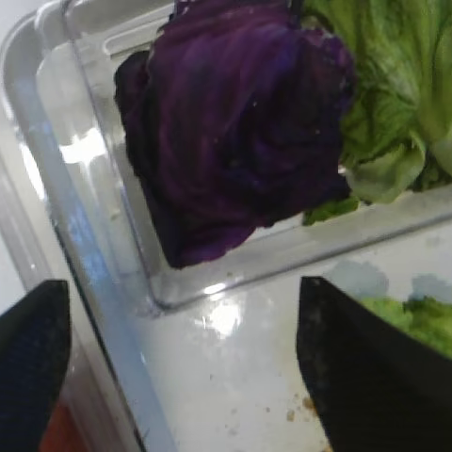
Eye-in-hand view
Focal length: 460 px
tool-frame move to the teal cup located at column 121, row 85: not in this picture
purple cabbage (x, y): column 236, row 121
